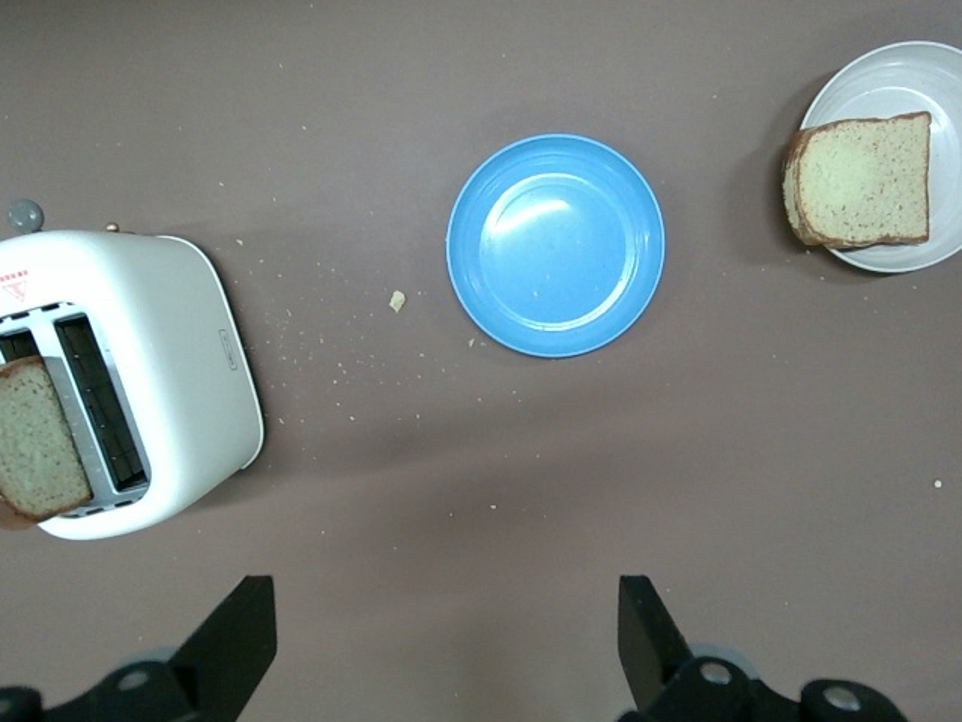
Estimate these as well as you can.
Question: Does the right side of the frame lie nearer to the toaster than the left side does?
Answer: No.

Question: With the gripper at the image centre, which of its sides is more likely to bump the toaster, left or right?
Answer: Left.

